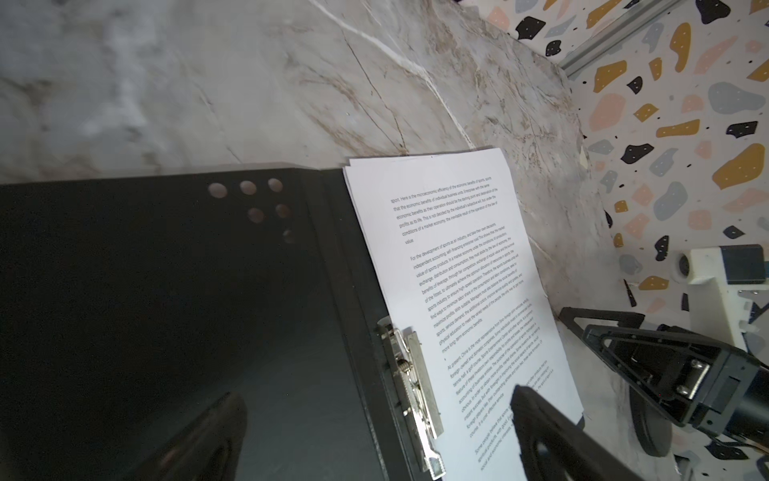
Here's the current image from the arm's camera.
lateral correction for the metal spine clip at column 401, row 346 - right
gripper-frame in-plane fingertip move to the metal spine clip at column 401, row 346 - right: 1.8 cm; down: 5.4 cm
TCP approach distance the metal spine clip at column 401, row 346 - 8.1 cm
